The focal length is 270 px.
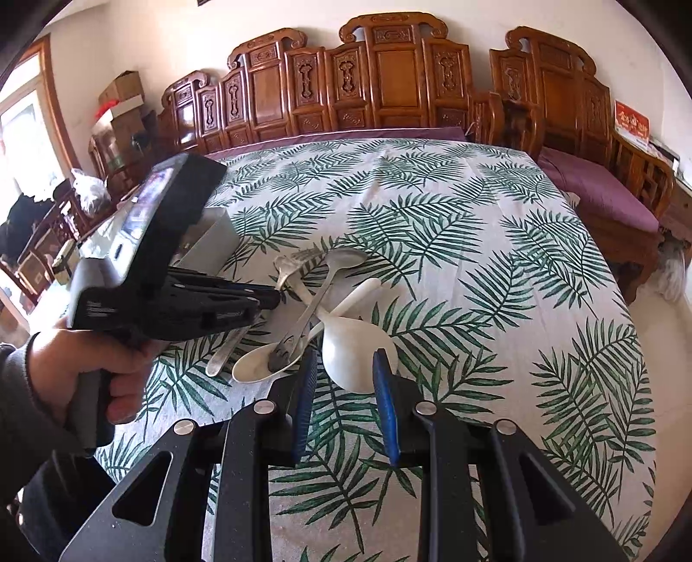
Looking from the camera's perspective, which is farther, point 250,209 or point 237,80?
point 237,80

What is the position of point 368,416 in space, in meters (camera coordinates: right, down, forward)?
(0.017, 0.087, 0.172)

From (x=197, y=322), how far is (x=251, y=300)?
0.154ft

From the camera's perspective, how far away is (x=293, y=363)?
20.6 centimetres

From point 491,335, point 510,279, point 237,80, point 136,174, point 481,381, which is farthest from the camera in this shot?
point 136,174

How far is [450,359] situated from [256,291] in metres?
0.170

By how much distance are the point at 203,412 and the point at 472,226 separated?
35.3cm

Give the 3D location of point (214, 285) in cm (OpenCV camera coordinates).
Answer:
(-11.2, -0.5, 21.1)

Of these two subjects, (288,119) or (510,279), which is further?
(288,119)

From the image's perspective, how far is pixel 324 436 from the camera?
16.6cm

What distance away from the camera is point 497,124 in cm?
52.6

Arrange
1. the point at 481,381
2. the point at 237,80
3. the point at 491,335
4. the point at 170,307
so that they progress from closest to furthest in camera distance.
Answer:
the point at 170,307, the point at 481,381, the point at 491,335, the point at 237,80

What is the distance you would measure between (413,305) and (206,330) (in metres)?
0.170

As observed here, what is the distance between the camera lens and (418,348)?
0.204 meters

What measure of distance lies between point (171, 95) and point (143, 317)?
7.043 ft

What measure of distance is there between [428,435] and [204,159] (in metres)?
0.162

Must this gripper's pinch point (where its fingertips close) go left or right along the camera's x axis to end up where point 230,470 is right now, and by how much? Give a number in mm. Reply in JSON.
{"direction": "left", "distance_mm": 30}

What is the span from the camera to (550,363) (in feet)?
0.550

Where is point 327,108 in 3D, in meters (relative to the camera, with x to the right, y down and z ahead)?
(-0.085, -0.920, 1.109)

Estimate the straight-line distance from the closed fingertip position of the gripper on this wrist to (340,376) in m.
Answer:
0.060

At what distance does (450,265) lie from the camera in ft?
0.855

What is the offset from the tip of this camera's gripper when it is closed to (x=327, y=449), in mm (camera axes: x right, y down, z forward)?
(-13, 71, 30)

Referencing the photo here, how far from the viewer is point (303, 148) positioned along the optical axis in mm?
619

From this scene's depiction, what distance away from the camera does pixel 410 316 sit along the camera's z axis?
0.744 ft

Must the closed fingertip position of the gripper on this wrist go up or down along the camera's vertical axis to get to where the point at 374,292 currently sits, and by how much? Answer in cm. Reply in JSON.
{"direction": "up", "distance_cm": 3.6}

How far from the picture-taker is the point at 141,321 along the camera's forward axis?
10.8cm
